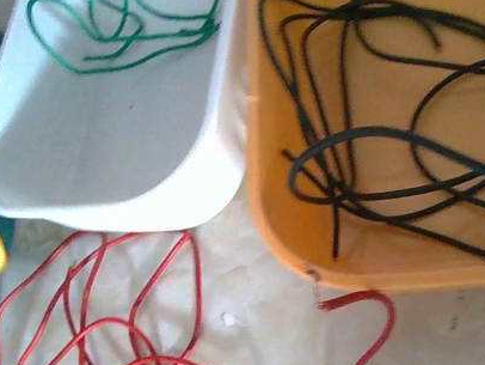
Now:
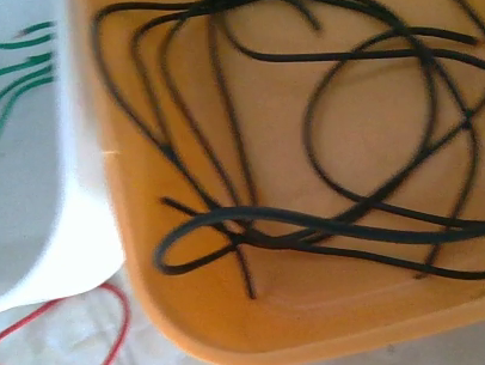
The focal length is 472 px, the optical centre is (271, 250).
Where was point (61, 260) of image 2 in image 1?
[186, 181]
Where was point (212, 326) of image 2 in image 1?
[306, 255]
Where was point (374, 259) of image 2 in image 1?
[453, 242]
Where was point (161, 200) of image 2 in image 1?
[282, 152]
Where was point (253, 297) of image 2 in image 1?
[336, 255]
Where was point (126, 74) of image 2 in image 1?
[274, 45]
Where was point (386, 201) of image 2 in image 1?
[473, 196]
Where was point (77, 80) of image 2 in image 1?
[235, 41]
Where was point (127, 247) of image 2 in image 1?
[251, 173]
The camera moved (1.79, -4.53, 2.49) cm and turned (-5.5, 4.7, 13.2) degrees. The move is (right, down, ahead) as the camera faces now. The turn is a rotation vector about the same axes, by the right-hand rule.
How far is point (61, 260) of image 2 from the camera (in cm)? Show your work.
Match in image 1: (186, 181)
Lens distortion: small
Without the rotation = (186, 181) rotated by (5.5, -4.7, -13.2) degrees = (124, 159)
Disparity in y = 159 - 260 = -101 px
Pixels from centre = 159 - 250 = -91 px
Depth = (focal length * move down - pixels from centre * move ahead) / disparity = (472 * (-4.53) - (-91) * 2.49) / (-101) = (-2138.16 - (-226.59)) / (-101) = -1911.57 / (-101) = 18.9 cm
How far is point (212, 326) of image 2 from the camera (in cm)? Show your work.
Match in image 1: (306, 255)
Lens distortion: small
Without the rotation = (306, 255) rotated by (5.5, -4.7, -13.2) degrees = (263, 206)
Disparity in y = 206 - 326 = -120 px
Pixels from centre = 206 - 250 = -44 px
Depth = (focal length * move down - pixels from centre * move ahead) / disparity = (472 * (-4.53) - (-44) * 2.49) / (-120) = (-2138.16 - (-109.56)) / (-120) = -2028.6 / (-120) = 16.9 cm
